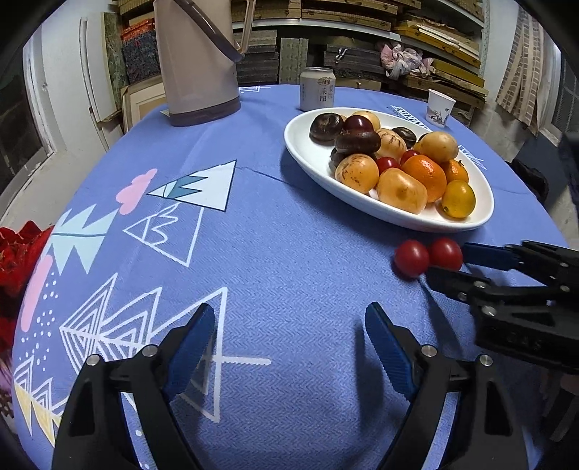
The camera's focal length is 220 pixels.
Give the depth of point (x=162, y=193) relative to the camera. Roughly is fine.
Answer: Approximately 214 mm
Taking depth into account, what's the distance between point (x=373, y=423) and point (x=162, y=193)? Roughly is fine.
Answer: Approximately 276 mm
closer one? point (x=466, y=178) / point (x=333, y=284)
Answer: Point (x=333, y=284)
